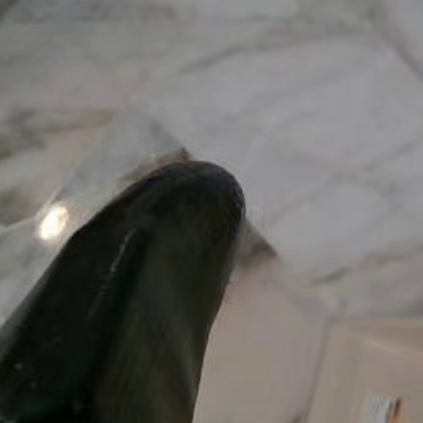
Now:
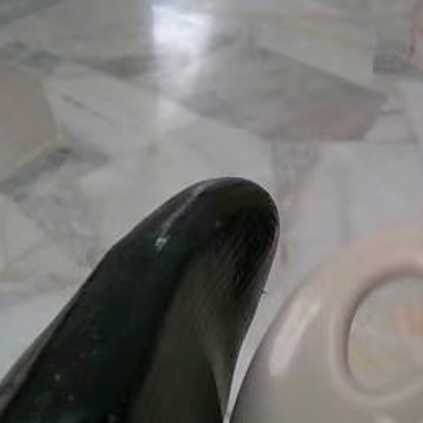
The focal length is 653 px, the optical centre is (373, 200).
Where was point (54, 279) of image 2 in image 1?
[340, 26]
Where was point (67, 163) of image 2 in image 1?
out of view
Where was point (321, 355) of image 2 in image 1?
moved
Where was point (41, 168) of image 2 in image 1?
out of view
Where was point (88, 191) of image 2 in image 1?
out of view
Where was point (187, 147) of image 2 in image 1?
out of view
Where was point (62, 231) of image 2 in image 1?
out of view
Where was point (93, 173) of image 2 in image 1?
out of view
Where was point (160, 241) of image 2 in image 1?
on the gripper
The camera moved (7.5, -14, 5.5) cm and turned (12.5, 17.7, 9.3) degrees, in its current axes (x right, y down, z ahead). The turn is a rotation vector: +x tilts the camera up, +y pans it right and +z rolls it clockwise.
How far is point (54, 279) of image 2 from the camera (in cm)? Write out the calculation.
Match in image 1: (340, 26)
Lens distortion: small
Without the rotation = (340, 26) rotated by (-12.5, -17.7, -9.3) degrees = (115, 191)
Disparity in y = 191 - 279 = -88 px
Pixels from centre = 191 - 200 = -9 px
Depth = (focal length * move down - pixels from centre * move ahead) / disparity = (653 * (-14) - (-9) * 5.5) / (-88) = (-9142 - (-49.5)) / (-88) = -9092.5 / (-88) = 103.3 cm
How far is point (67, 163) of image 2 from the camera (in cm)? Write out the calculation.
Match in image 1: out of view, so can't triangulate
Depth by eye ~ 121.5 cm
